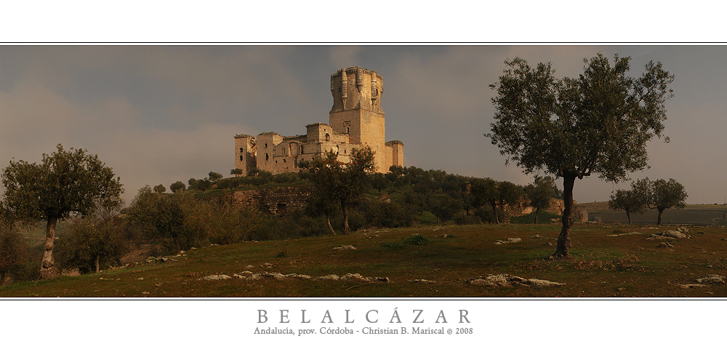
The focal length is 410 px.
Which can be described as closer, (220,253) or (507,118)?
(507,118)

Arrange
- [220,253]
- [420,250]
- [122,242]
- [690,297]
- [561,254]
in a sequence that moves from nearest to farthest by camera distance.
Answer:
[690,297] → [561,254] → [420,250] → [220,253] → [122,242]

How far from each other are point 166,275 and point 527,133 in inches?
555

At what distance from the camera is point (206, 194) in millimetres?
65562

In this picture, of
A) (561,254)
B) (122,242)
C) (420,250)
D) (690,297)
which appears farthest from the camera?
(122,242)

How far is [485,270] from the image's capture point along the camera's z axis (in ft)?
43.2

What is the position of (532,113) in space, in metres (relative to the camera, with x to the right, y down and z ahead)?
(6.34, -2.18, 15.45)

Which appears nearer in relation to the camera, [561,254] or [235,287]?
[235,287]

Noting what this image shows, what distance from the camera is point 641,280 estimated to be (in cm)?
1107

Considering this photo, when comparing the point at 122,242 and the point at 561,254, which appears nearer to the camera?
the point at 561,254

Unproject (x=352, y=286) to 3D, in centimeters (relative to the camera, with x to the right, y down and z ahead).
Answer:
(-31, 314, 1125)

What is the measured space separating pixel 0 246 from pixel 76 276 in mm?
22798

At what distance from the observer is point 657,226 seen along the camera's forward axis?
95.0ft

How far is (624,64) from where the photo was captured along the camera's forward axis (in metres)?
14.7

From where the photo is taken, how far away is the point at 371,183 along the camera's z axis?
70.7 metres

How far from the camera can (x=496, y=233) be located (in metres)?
24.6

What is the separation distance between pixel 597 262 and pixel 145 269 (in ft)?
56.1

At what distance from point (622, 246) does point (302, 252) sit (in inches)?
560

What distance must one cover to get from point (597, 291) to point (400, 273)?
17.9 feet

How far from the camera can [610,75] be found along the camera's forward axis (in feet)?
48.0

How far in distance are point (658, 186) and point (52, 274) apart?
50693 millimetres

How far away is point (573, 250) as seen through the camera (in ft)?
54.2

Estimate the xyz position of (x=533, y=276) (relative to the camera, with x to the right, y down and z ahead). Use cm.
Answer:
(503, 307, 1216)
